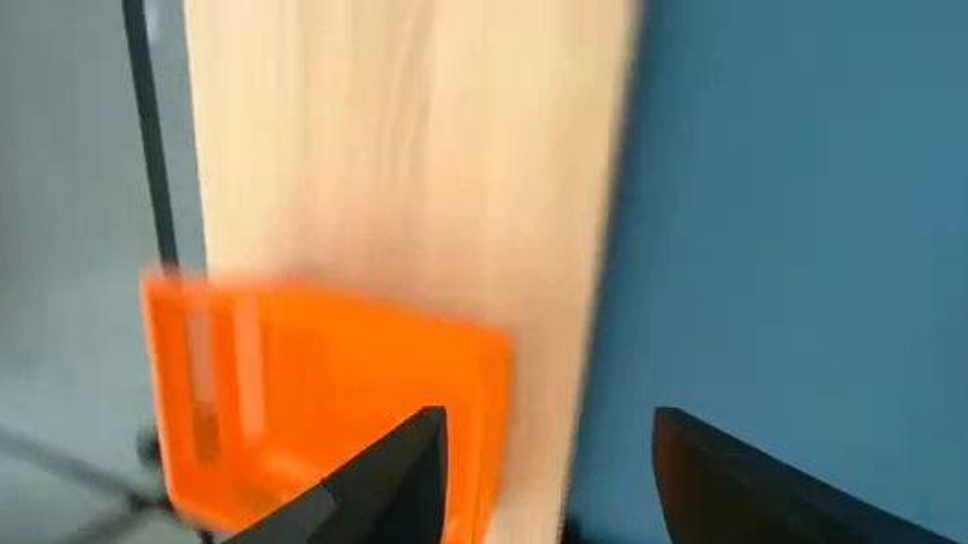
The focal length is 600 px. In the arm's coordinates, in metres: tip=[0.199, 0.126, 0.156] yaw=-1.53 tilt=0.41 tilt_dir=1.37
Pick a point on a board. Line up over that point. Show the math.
Board: at (410, 118)
Where the gripper would land: (672, 291)
Error right in the image ~ -0.102 m
Error up in the image ~ 0.071 m
Image right, in the arm's axes = (cos(yaw), sin(yaw)) = (cos(-1.53), sin(-1.53)) = (0.041, -0.999)
Image up, in the arm's axes = (-sin(yaw), cos(yaw)) = (0.999, 0.041)
Move = error right * image right + error up * image up = -0.102 * (0.041, -0.999) + 0.071 * (0.999, 0.041) = (0.067, 0.105) m
Goal = tip + move = (0.199, 0.126) + (0.067, 0.105) = (0.266, 0.231) m
Distance to move = sqrt(0.067**2 + 0.105**2) = 0.125 m
Lined up before moving (within 0.02 m)? 0.125 >= 0.02, so no
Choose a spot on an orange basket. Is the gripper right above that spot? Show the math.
Orange basket: at (295, 366)
Where the gripper would land: (672, 291)
Error right in the image ~ -0.170 m
Error up in the image ~ -0.040 m
Image right, in the arm's axes = (cos(yaw), sin(yaw)) = (cos(-1.53), sin(-1.53)) = (0.041, -0.999)
Image up, in the arm's axes = (-sin(yaw), cos(yaw)) = (0.999, 0.041)
Move = error right * image right + error up * image up = -0.170 * (0.041, -0.999) + (-0.040) * (0.999, 0.041) = (-0.047, 0.168) m
Goal = tip + move = (0.199, 0.126) + (-0.047, 0.168) = (0.152, 0.294) m
Distance to move = sqrt((-0.047)**2 + 0.168**2) = 0.174 m
Lined up (within 0.02 m)? 0.174 >= 0.02, so no
